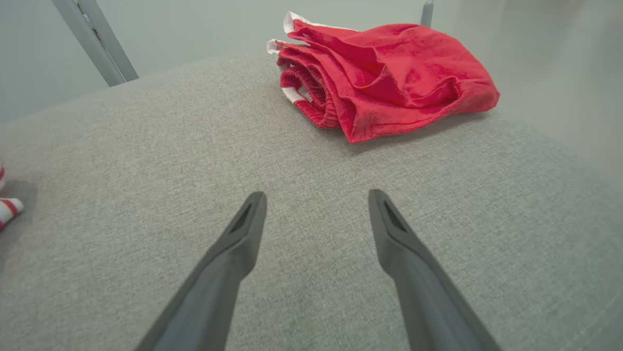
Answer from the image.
<question>the depth at the spot at pixel x=238, y=96 in m? Digits only.</question>
<answer>0.271</answer>
<question>I want to know how far the spot at pixel x=486, y=245 is from the camera. Answer in m. Digits only.</question>
<answer>0.155</answer>
<question>Estimate depth: the spot at pixel x=577, y=213. Answer in m. Digits only.</question>
<answer>0.166</answer>
